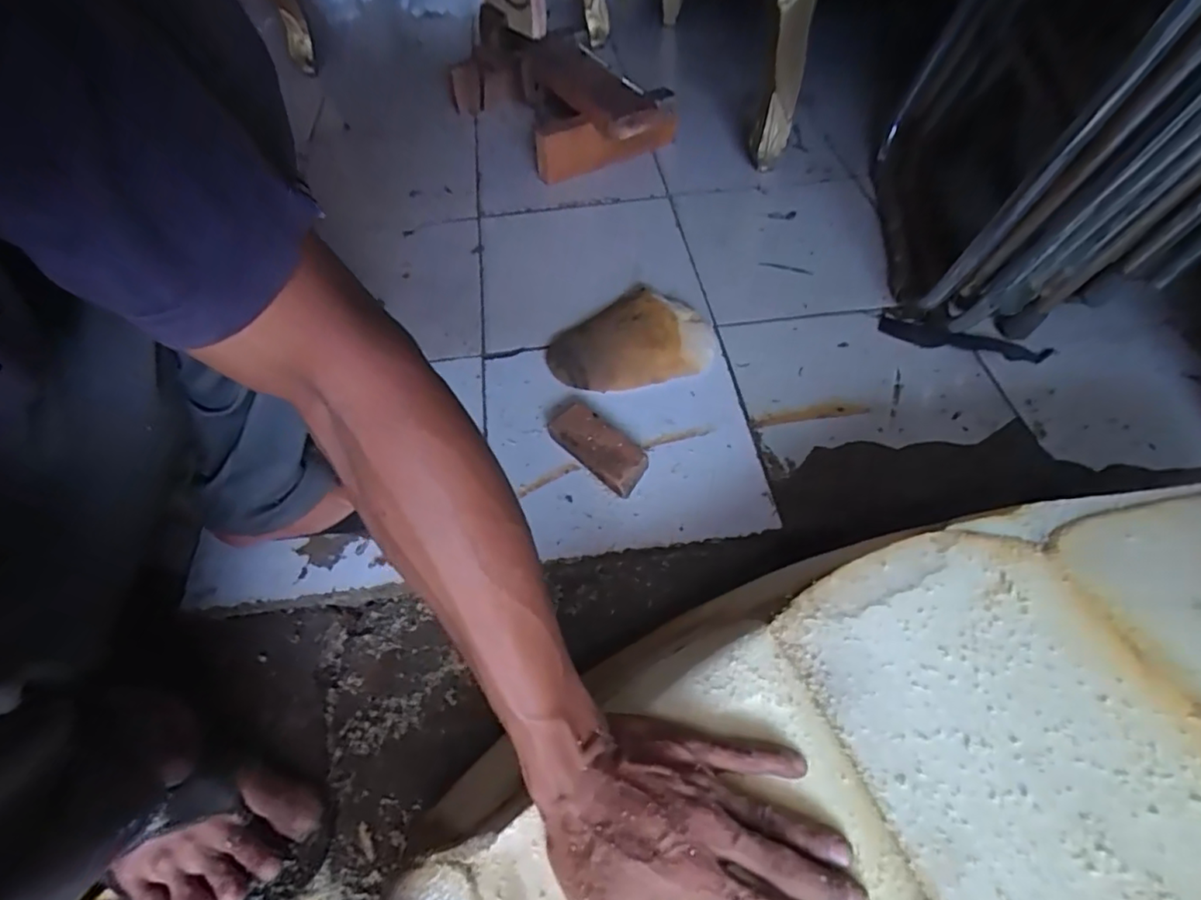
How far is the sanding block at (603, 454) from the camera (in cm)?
64.3
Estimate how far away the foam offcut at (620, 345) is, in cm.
72.7
